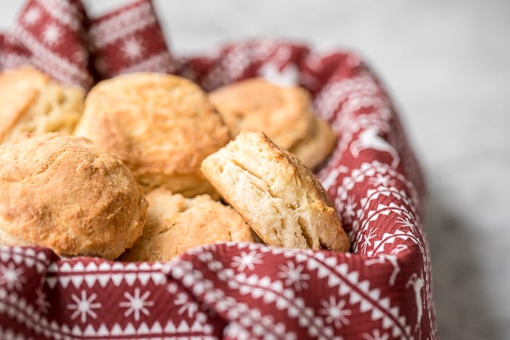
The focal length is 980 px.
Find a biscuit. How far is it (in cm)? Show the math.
Location: (155, 129)
Edges: (89, 93), (206, 154)
Size in the image = sqrt((206 - 89)^2 + (154 - 93)^2) = 132 px
Actual size: about 5.8 cm
Depth = focal length * actual size / size in the image = 980 * 5.8 / 132 = 43.1 cm
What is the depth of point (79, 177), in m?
0.378
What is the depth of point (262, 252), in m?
0.358
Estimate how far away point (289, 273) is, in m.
0.351
